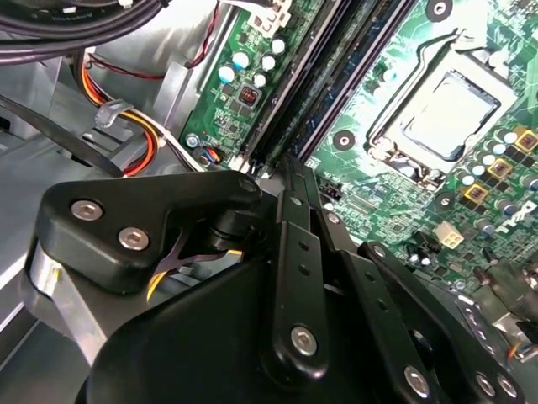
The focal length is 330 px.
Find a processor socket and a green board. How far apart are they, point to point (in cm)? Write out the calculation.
Processor socket: pixel (452, 98), depth ≈ 16.9 cm
Green board: pixel (221, 126), depth ≈ 18.6 cm
Difference in the image plane ≈ 12.1 cm
Depth difference = 18.6 − 16.9 = 1.7 cm
Total distance = √(difference in the image plane² + depth difference²) = √(12.1² + 1.7²) = 12.2 cm
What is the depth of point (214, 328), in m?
0.067
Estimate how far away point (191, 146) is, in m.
0.190
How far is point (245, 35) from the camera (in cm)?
15.9
